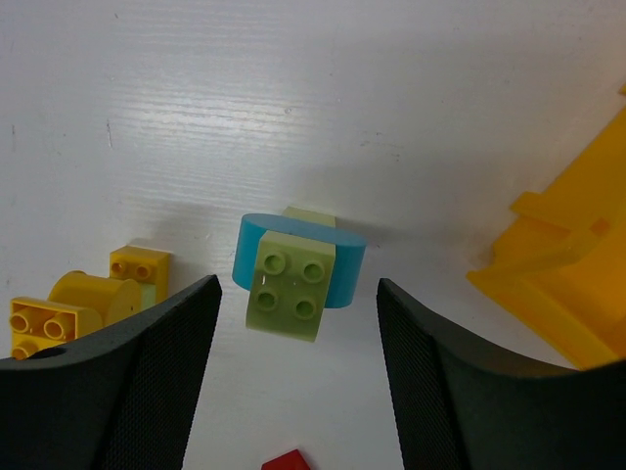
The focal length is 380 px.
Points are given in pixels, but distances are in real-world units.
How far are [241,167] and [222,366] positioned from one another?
143mm

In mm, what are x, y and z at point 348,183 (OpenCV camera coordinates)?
(23, -34, 241)

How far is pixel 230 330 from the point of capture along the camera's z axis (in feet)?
0.883

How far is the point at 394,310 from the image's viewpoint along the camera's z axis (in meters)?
0.120

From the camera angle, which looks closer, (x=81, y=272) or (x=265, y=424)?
(x=81, y=272)

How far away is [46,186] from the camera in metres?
0.255

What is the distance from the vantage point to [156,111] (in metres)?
0.239

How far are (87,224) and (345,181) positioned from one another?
17.7 centimetres

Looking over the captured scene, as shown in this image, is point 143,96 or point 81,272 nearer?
point 81,272

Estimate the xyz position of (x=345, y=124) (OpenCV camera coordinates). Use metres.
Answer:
(0.021, -0.069, 0.234)

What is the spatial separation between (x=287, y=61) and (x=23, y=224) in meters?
0.211

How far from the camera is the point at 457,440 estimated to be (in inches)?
2.79

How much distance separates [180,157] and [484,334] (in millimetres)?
233

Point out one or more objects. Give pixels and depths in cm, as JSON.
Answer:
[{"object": "light green brick", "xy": [290, 292], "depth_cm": 15.8}]

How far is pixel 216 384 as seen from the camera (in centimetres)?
27.9

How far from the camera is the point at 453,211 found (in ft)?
0.789

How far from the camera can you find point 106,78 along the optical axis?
0.237 metres

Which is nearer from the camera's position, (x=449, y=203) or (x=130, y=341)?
(x=130, y=341)
